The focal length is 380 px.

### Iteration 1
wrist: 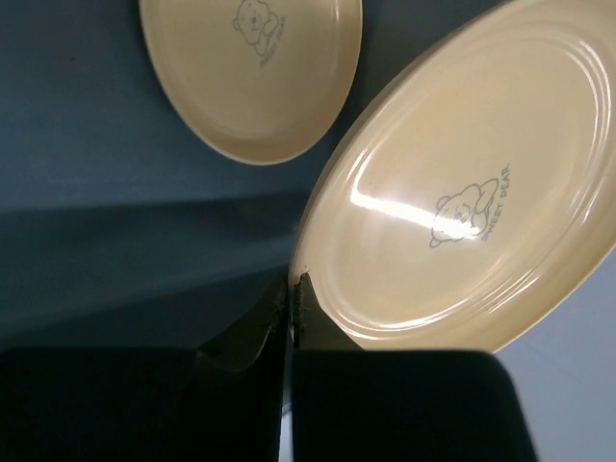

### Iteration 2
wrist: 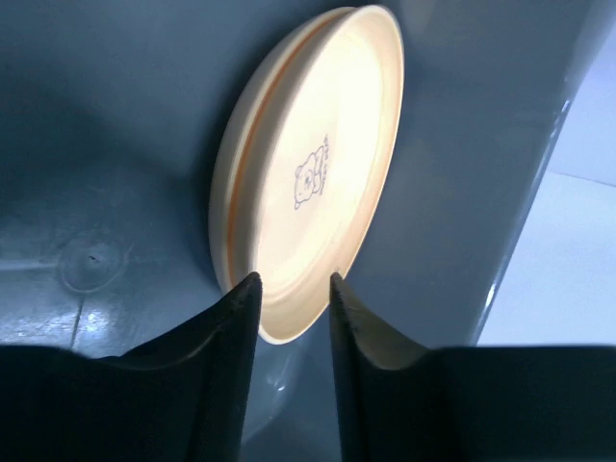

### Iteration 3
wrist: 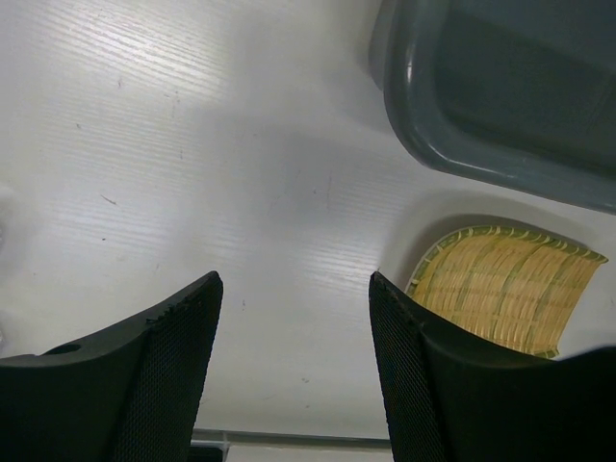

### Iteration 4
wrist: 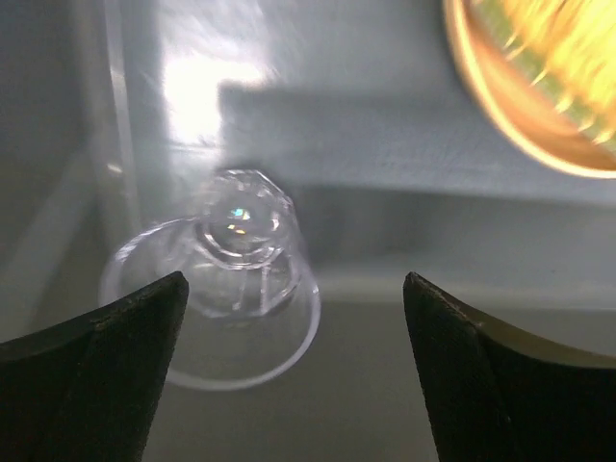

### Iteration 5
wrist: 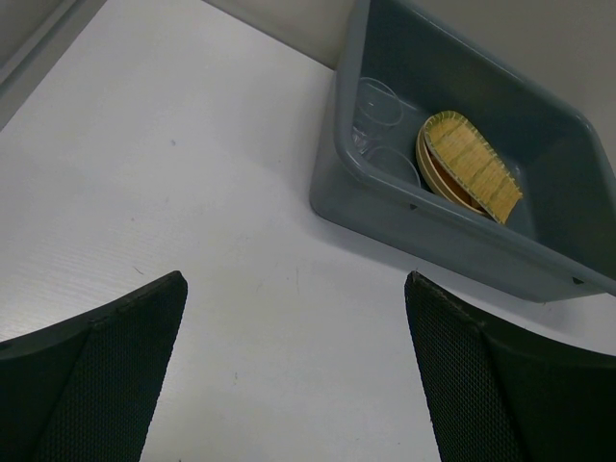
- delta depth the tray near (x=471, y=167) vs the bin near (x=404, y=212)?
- The tray near (x=471, y=167) is 23.1cm farther back.
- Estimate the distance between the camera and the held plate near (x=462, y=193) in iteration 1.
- 16.7cm from the camera.
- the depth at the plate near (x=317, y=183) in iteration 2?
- Maybe 25.8cm.
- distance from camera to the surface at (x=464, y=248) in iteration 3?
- Roughly 34.9cm.
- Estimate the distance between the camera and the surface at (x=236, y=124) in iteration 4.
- Estimated at 20.8cm.
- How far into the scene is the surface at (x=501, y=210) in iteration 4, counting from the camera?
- 23.4cm.
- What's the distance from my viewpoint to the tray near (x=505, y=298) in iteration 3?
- About 39.5cm.
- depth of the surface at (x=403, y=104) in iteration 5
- The camera is 69.1cm from the surface at (x=403, y=104) in iteration 5.
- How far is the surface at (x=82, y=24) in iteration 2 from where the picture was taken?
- It's 11.2cm away.
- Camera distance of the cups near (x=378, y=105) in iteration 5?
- It's about 65.6cm away.
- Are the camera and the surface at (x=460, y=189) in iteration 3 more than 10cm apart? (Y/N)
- Y.
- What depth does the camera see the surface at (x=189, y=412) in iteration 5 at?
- Estimated at 34.8cm.
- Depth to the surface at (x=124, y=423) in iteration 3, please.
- It's about 7.0cm away.
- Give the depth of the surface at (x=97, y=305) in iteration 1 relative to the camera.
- Roughly 26.4cm from the viewpoint.
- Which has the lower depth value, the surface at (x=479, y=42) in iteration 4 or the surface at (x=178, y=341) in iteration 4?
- The surface at (x=479, y=42) in iteration 4, I think.
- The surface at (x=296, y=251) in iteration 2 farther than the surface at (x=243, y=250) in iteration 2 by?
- It's 10.3cm farther away.
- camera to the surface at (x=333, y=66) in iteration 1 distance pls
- About 33.6cm from the camera.
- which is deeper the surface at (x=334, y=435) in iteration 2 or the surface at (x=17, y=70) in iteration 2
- The surface at (x=334, y=435) in iteration 2.
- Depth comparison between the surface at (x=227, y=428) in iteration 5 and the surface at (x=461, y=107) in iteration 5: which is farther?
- The surface at (x=461, y=107) in iteration 5 is more distant.
